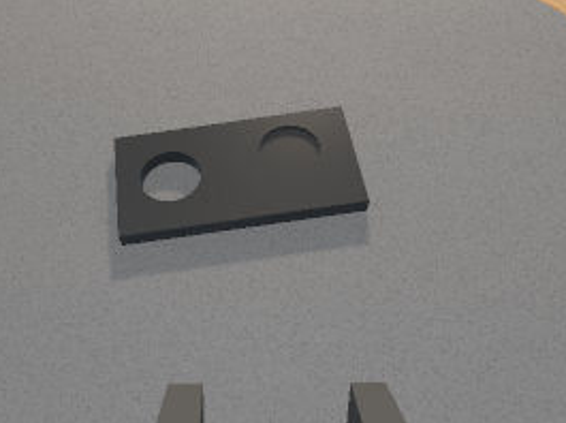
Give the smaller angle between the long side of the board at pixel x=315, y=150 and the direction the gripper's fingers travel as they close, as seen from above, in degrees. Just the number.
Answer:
7
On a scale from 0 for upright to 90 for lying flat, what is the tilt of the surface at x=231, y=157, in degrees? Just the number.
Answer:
90
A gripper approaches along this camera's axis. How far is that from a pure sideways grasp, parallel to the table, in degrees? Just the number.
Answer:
55
